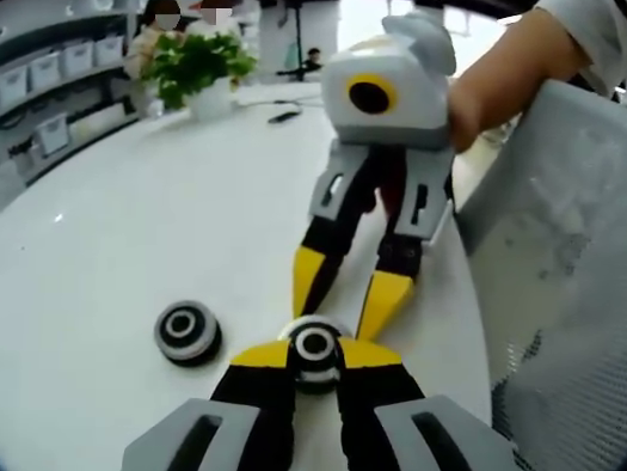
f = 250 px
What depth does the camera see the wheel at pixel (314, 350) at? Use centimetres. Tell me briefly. In camera coordinates, the wheel at pixel (314, 350) has a depth of 12.8cm.
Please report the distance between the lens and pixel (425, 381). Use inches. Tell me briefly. The camera sees pixel (425, 381) at a depth of 4.7in.
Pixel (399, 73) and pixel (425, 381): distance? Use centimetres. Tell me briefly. From pixel (399, 73) to pixel (425, 381) it is 16.6cm.
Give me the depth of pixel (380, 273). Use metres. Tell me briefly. The distance between the lens and pixel (380, 273) is 0.130m.
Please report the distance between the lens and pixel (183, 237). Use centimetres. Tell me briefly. The distance from the camera to pixel (183, 237) is 22.5cm.
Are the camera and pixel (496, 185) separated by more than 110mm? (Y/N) Y
